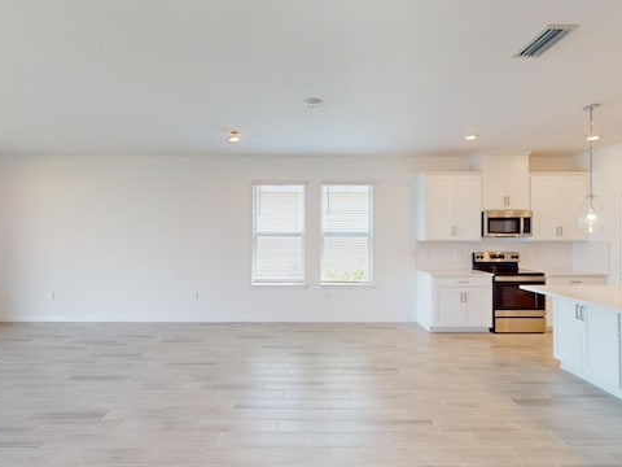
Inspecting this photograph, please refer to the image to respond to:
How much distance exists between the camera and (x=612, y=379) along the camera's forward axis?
3.17 meters

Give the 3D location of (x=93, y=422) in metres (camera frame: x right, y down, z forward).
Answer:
(-1.60, 1.39, 2.79)

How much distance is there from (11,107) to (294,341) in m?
4.01

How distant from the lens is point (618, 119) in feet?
13.5

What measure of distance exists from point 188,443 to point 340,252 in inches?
153

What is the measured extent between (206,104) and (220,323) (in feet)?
11.4

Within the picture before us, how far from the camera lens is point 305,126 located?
4.34m

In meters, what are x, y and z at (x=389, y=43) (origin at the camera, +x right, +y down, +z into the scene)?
(0.52, -1.26, 2.48)

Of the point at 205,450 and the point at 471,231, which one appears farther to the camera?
the point at 471,231

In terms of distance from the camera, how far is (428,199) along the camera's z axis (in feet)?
18.3

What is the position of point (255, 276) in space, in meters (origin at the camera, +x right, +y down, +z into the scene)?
(-0.88, 0.70, 6.04)

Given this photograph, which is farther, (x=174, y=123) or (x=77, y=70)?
(x=174, y=123)

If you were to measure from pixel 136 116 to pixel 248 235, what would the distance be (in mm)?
2486

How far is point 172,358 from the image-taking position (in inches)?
166

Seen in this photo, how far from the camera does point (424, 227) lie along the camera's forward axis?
560 centimetres

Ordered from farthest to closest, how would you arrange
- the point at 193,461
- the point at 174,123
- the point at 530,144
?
the point at 530,144 → the point at 174,123 → the point at 193,461

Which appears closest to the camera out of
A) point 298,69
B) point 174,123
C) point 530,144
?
point 298,69

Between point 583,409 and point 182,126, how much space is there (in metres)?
4.74

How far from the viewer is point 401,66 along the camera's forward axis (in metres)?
2.82

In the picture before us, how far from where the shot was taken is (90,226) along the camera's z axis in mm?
5970

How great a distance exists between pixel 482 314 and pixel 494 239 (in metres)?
1.22

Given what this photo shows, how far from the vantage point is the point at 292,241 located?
19.8ft

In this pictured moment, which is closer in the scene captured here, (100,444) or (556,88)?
(100,444)
